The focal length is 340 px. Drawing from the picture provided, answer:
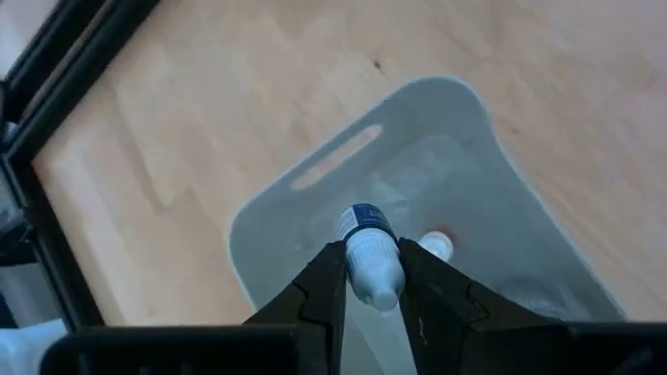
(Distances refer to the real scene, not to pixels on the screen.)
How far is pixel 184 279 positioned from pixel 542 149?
282 mm

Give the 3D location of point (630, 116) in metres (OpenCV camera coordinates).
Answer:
(0.157, -0.040, 0.179)

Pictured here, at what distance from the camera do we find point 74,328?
311 millimetres

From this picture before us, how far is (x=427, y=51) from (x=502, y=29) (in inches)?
1.75

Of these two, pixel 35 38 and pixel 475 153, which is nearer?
pixel 475 153

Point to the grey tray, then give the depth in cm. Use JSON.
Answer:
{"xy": [313, 225], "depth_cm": 24.4}

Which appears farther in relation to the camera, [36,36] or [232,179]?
[36,36]

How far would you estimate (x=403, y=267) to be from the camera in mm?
91

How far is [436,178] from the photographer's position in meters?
0.21

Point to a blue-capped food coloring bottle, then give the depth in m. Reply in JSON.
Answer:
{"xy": [370, 255], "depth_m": 0.090}

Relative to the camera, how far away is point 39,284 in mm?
335

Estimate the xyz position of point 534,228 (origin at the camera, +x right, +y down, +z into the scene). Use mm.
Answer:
(115, 22, 194)

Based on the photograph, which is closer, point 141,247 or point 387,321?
point 387,321

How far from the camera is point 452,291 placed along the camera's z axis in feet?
0.23

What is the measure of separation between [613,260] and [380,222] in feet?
0.51

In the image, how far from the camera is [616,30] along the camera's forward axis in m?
0.18

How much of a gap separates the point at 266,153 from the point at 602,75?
0.22 metres

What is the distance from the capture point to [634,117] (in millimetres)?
178

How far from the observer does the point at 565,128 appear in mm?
189
